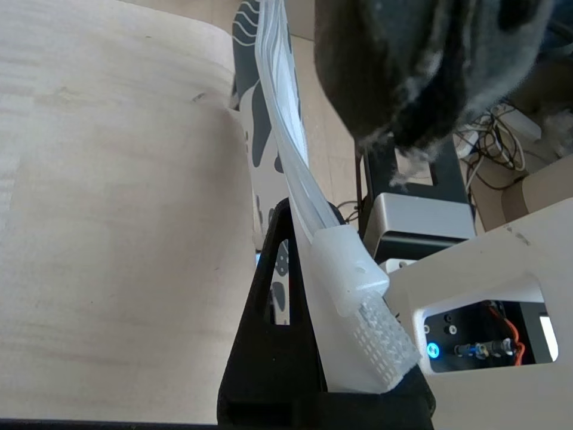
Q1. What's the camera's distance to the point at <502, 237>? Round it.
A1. 30 cm.

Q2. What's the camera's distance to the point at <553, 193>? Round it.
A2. 142 cm.

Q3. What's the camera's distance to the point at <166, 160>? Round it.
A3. 22 cm.

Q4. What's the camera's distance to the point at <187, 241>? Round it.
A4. 21 cm.

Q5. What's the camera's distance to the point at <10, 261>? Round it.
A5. 17 cm.

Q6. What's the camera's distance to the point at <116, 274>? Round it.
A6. 18 cm.

